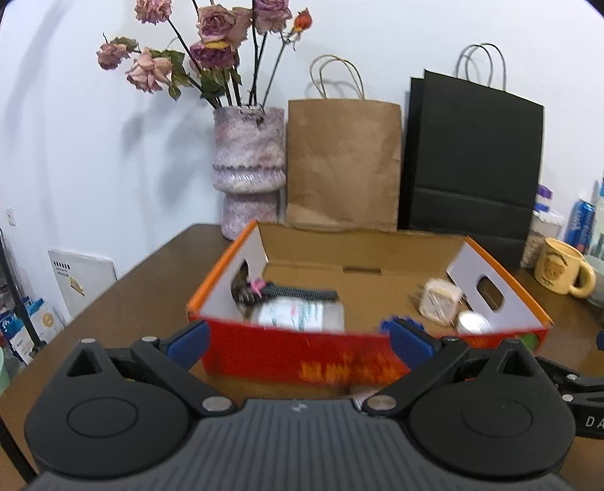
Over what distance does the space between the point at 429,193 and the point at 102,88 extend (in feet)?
2.692

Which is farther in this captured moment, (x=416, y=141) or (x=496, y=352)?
(x=416, y=141)

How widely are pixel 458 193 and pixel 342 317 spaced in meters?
0.315

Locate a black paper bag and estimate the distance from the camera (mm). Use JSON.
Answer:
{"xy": [472, 165], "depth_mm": 385}

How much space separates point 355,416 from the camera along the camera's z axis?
55 mm

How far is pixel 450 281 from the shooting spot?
15.45 inches

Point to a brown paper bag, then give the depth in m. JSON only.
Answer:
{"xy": [342, 165], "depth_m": 0.468}

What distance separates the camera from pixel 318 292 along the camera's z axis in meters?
0.274

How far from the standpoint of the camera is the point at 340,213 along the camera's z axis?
0.494 metres

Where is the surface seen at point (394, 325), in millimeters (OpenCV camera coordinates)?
(46, 36, 131)

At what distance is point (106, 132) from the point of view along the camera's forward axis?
1.865ft

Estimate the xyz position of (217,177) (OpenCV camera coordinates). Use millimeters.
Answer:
(-141, -128, 456)

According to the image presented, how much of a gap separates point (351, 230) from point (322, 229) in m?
0.042

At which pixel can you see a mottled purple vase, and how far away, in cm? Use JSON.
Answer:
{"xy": [249, 165], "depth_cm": 43.2}

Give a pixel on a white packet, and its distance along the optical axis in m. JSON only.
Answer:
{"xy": [298, 313], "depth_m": 0.248}

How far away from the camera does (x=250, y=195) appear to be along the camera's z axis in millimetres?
470

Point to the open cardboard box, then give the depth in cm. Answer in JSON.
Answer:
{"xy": [302, 355], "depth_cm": 20.2}

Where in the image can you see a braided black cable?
(298,292)

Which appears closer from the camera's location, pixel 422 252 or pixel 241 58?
pixel 422 252

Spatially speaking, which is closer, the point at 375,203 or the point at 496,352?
the point at 496,352

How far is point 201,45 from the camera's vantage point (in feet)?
0.942

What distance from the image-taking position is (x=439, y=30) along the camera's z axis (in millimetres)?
376

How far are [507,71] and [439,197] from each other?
1.170 feet
